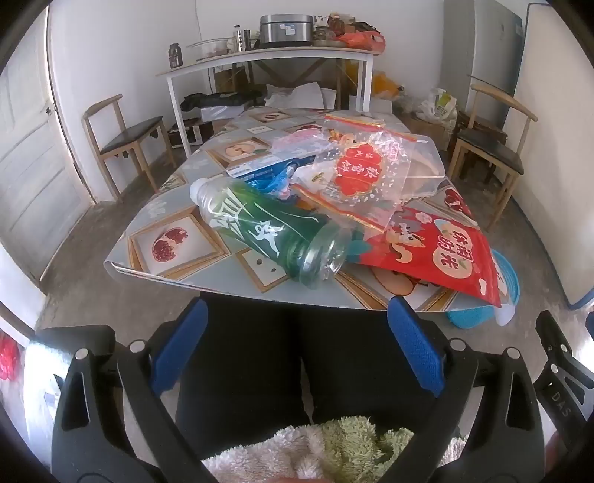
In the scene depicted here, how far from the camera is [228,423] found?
15.9 cm

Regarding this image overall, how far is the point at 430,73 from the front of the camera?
157.6 cm

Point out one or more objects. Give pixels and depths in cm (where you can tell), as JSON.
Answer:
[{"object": "red snack bag", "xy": [441, 253], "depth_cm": 22.4}, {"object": "blue basket", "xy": [506, 277]}, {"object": "clear bags", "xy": [356, 167]}, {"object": "smaller wrappers", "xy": [274, 178]}]

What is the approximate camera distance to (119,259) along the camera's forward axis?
26.0 cm

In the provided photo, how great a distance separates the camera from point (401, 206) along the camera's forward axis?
29.6 cm

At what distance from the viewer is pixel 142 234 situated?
0.294 m

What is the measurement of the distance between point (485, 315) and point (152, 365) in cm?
80.4

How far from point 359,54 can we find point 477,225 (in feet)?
3.105

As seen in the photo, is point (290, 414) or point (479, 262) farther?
point (479, 262)

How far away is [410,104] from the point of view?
1464mm

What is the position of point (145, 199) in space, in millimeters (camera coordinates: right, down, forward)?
(-987, -239, 1224)

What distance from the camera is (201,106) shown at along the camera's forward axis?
119.2cm

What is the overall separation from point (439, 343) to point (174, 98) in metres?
1.529

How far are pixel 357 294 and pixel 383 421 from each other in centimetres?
14.0

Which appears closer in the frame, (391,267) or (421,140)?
(391,267)

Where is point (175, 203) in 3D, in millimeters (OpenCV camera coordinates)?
(-210, -57, 346)

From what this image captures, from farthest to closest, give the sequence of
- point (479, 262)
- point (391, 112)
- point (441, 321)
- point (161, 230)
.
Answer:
point (391, 112), point (441, 321), point (161, 230), point (479, 262)

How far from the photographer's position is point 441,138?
1389 mm
